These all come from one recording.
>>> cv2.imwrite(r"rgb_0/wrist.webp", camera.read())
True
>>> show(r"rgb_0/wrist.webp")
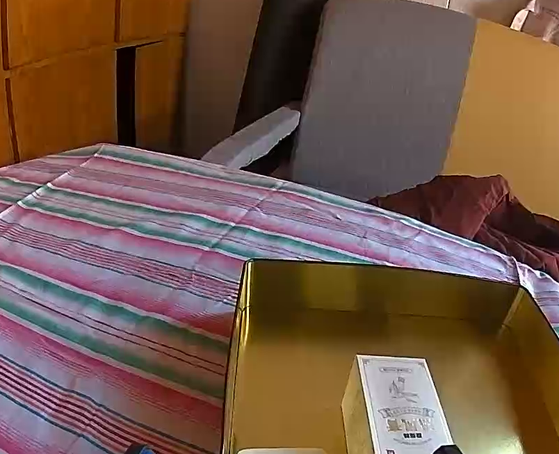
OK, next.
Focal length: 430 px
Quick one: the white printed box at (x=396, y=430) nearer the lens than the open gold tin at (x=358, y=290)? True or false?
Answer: true
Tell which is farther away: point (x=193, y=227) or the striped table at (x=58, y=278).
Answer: point (x=193, y=227)
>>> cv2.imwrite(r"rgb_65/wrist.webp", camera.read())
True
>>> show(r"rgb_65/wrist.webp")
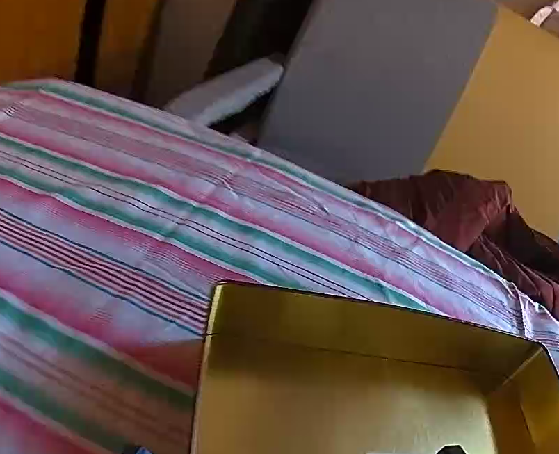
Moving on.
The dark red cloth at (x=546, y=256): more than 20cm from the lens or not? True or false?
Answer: true
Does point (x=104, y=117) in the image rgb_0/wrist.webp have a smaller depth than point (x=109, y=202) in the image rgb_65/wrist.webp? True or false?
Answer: false
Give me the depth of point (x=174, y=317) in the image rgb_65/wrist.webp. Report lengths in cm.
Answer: 28.7cm
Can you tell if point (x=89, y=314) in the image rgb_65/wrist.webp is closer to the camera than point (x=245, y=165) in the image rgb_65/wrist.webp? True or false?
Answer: true
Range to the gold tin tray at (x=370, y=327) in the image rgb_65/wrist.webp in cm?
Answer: 28.7cm
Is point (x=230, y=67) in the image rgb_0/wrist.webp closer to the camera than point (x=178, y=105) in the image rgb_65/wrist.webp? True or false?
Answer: false
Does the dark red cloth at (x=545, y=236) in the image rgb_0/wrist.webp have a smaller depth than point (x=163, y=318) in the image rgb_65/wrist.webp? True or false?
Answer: false
